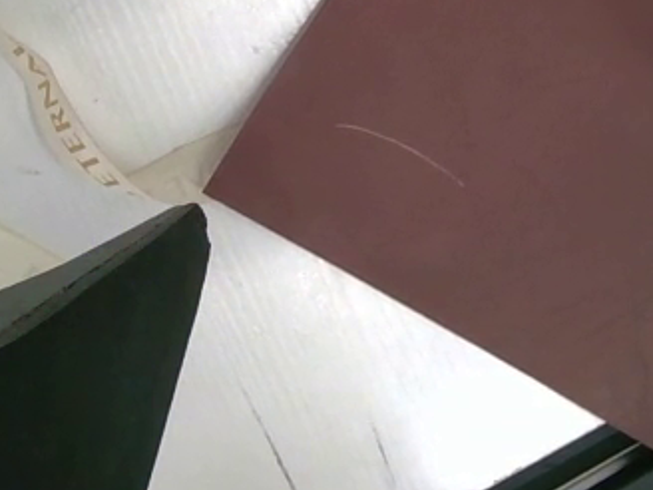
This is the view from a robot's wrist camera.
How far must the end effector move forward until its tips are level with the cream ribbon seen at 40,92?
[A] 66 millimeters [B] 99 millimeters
B
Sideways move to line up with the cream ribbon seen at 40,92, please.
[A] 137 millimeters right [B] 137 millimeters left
B
